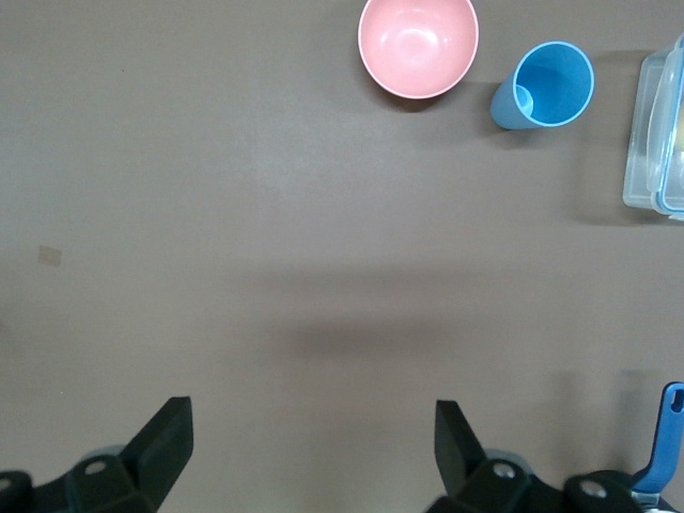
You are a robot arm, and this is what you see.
Prompt: If you measured straight from the point at x=428, y=16 to the point at x=302, y=117 with a ruler, what would you get?
Response: 189 mm

Prompt: Say the depth of the point at x=167, y=17.
Response: 506 mm

Prompt: Given 800 mm, is the point at x=302, y=117 nearer the camera than that?
Response: yes

Prompt: distance from the point at x=269, y=126 to the point at x=542, y=39?
Response: 358 mm

Prompt: please estimate depth for the point at x=30, y=435
Response: 585 mm

